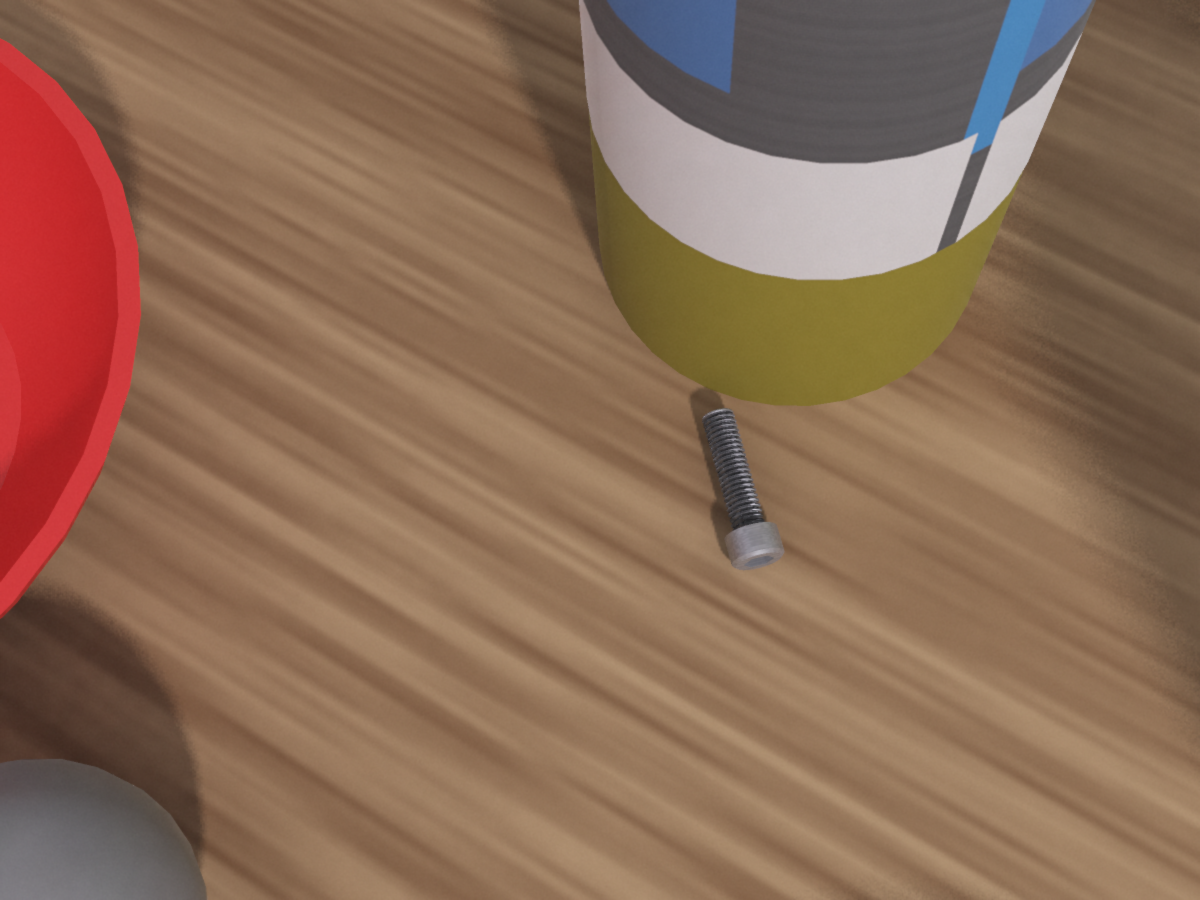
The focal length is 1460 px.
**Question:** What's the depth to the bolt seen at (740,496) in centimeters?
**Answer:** Approx. 20.9 cm

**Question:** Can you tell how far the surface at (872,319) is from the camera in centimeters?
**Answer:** Approx. 19.6 cm

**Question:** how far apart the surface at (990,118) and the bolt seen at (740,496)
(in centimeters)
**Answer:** Approx. 7.0 cm

